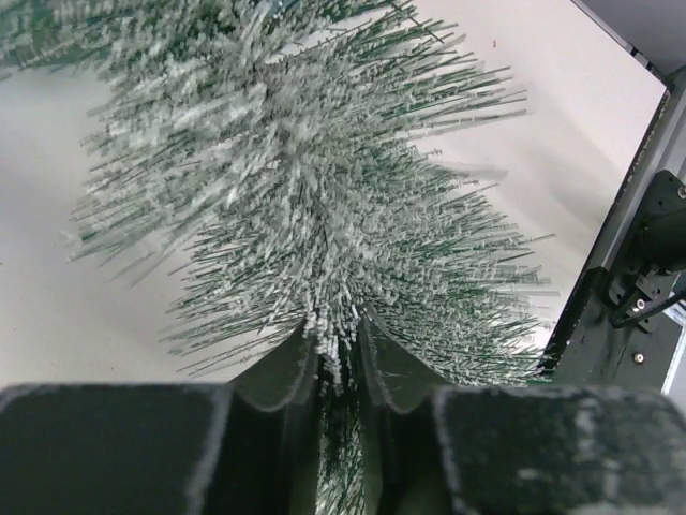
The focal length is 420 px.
Input: Tell me how far into the scene the spot at (555, 121) sits, measured from the camera.
Output: 485 mm
Input: Tell me how far into the scene the spot at (572, 308) sits, measured from the camera.
Output: 436 mm
Input: Tell me how far into the scene the spot at (622, 19) sits, measured from the camera.
Output: 586 mm
